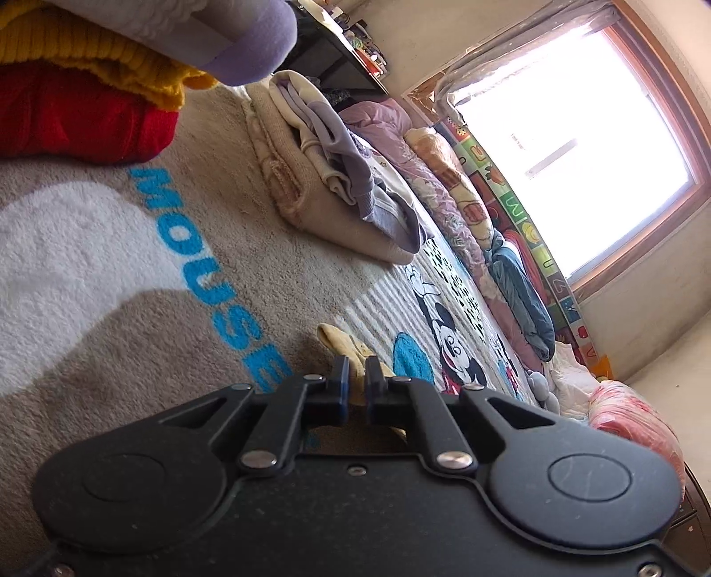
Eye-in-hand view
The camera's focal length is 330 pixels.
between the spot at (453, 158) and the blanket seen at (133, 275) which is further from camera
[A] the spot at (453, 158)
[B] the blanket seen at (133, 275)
A
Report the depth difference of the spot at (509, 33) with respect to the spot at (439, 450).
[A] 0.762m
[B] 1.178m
B
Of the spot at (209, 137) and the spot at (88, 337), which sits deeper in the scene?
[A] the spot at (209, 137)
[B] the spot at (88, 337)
A
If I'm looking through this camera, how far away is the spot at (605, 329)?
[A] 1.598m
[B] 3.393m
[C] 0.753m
A
